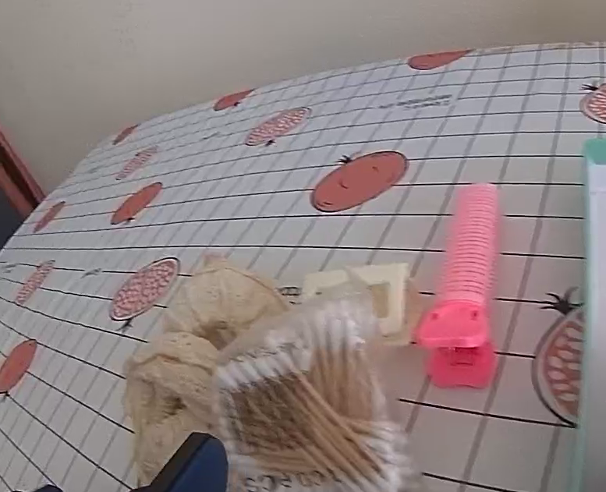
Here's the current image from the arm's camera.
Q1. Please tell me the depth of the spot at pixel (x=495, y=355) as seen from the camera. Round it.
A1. Depth: 7 in.

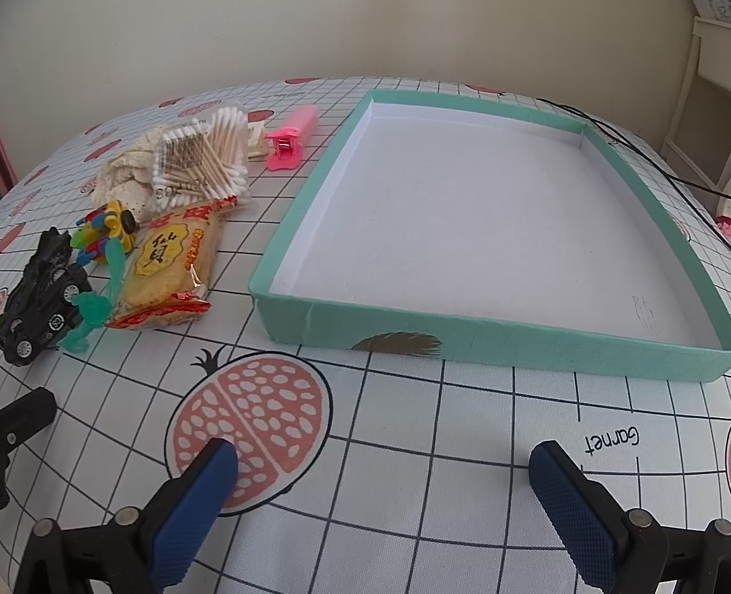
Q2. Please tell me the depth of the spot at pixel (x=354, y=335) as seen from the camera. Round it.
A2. Depth: 5 in.

